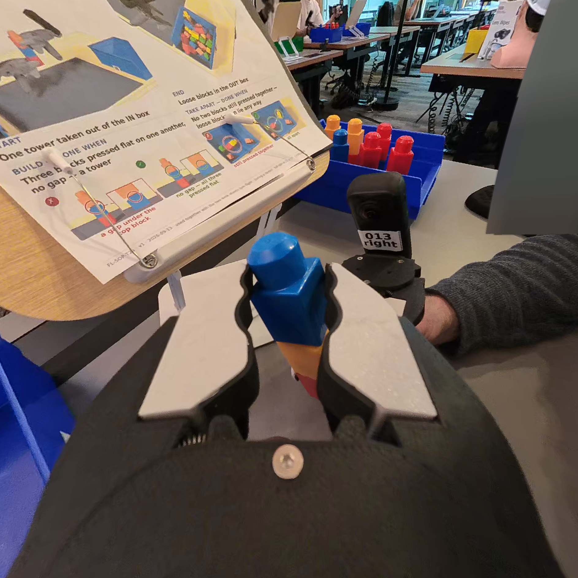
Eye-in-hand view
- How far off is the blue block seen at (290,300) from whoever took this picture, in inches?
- The blue block seen at (290,300) sits about 4.7 inches away.
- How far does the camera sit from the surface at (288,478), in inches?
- Approximately 1.9 inches.
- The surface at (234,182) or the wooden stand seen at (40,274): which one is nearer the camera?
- The wooden stand seen at (40,274), it seems.
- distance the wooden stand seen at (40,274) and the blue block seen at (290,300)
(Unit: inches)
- ~6.3 inches
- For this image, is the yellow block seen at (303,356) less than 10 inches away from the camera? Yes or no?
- yes
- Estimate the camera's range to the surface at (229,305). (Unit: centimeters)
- The surface at (229,305) sits about 9.7 centimeters away.
